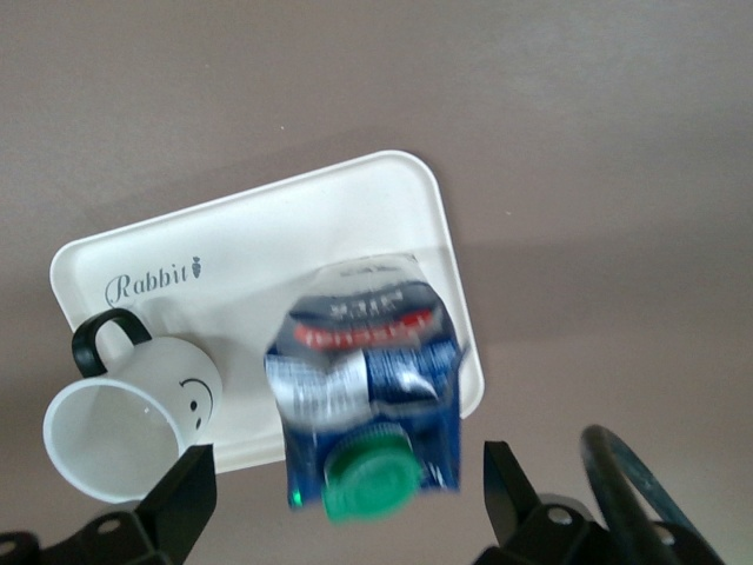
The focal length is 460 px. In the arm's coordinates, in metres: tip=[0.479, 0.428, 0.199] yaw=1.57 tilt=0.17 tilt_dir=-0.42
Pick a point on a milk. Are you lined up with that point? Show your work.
Milk: at (365, 365)
Where the gripper would land: (352, 435)
Offset right in the picture ~ 0.004 m
Offset up in the picture ~ 0.020 m
Picture right, in the arm's axes = (cos(yaw), sin(yaw)) = (cos(1.57), sin(1.57)) = (0.001, 1.000)
Picture up, in the arm's axes = (-sin(yaw), cos(yaw)) = (-1.000, 0.001)
Move = offset right * picture right + offset up * picture up = 0.004 * (0.001, 1.000) + 0.020 * (-1.000, 0.001) = (-0.020, 0.004) m
Goal = tip + move = (0.479, 0.428) + (-0.020, 0.004) = (0.459, 0.432) m
Length of the move = sqrt((-0.020)**2 + 0.004**2) = 0.02040 m
Lined up (within 0.02 m)? 0.02040 >= 0.02, so no
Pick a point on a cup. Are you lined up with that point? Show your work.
Cup: at (124, 418)
Where the gripper would land: (352, 435)
Offset right in the picture ~ -0.203 m
Offset up in the picture ~ -0.095 m (measured in the arm's xy plane; from this camera angle, the point appears above the landing spot)
Picture right, in the arm's axes = (cos(yaw), sin(yaw)) = (cos(1.57), sin(1.57)) = (0.001, 1.000)
Picture up, in the arm's axes = (-sin(yaw), cos(yaw)) = (-1.000, 0.001)
Move = offset right * picture right + offset up * picture up = -0.203 * (0.001, 1.000) + (-0.095) * (-1.000, 0.001) = (0.095, -0.203) m
Goal = tip + move = (0.479, 0.428) + (0.095, -0.203) = (0.574, 0.225) m
Length of the move = sqrt(0.095**2 + (-0.203)**2) = 0.224 m
Lined up (within 0.02 m)? 0.224 >= 0.02, so no
